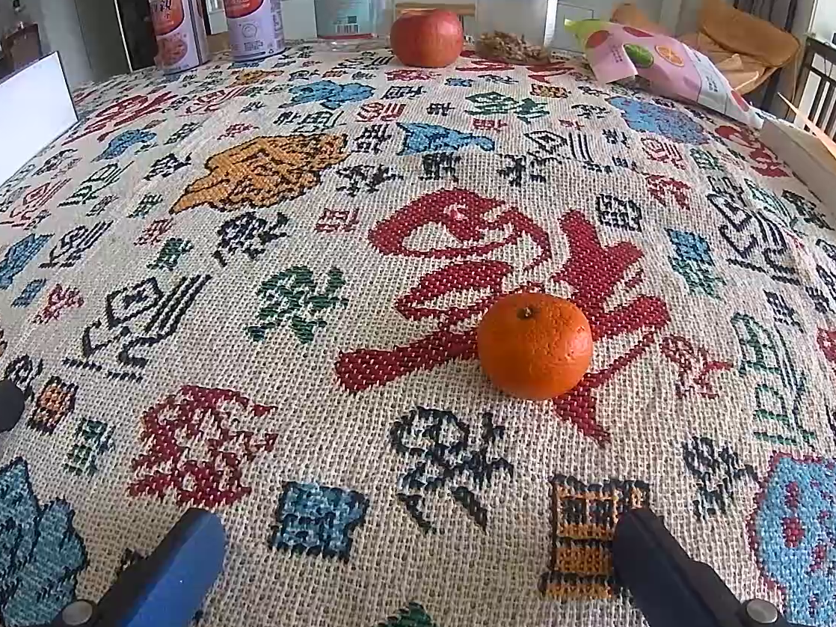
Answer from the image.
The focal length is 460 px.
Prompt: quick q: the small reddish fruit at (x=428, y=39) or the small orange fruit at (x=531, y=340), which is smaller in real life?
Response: the small orange fruit

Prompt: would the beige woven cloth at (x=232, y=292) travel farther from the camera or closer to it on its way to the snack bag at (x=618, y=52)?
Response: farther

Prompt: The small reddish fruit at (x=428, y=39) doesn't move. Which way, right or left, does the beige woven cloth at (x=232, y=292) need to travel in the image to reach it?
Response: right

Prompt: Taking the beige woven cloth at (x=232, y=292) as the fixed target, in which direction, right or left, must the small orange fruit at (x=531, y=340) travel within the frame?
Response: left

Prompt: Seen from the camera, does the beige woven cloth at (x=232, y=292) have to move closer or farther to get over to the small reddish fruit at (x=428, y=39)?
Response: farther

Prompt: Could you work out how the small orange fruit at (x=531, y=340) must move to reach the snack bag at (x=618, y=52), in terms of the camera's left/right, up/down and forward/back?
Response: right by 15.7 centimetres, then up by 29.2 centimetres, then forward by 19.4 centimetres

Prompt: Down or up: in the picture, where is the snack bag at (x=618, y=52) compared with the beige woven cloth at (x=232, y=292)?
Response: up

